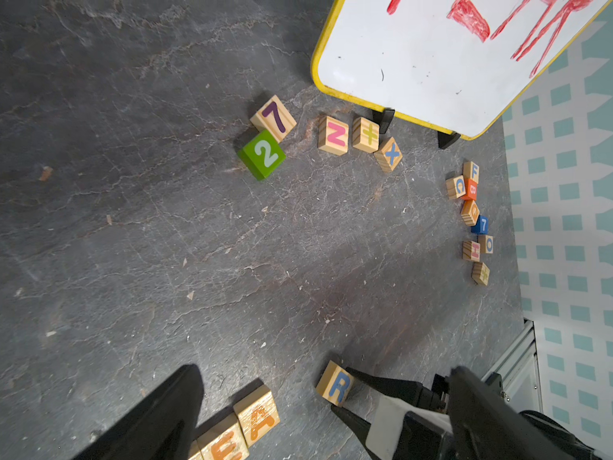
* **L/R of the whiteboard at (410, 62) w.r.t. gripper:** Right
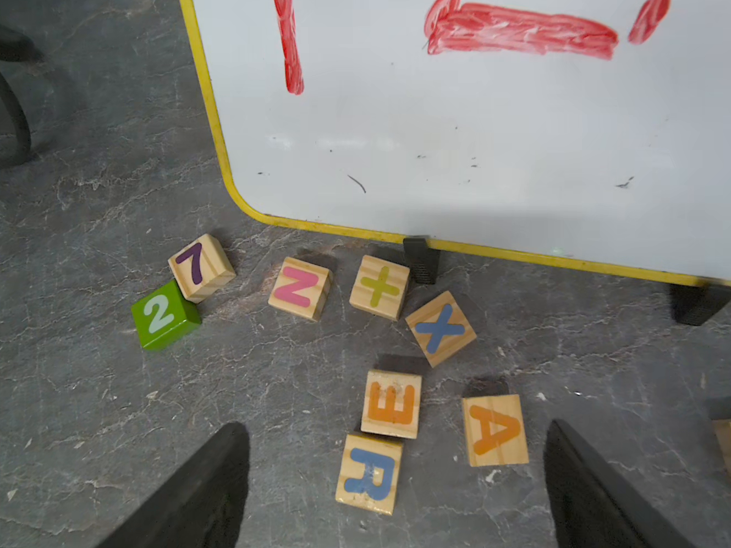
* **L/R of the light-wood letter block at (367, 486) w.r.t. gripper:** Left
